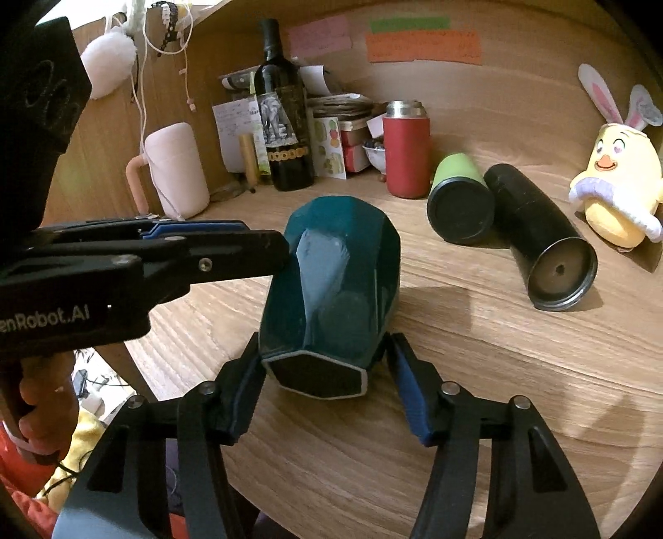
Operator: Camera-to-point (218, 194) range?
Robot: 43.1cm
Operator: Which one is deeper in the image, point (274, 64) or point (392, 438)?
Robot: point (274, 64)
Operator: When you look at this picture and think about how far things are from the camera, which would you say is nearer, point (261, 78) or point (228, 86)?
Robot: point (261, 78)
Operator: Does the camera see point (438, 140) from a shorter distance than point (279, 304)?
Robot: no
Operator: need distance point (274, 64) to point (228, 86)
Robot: 16.1cm
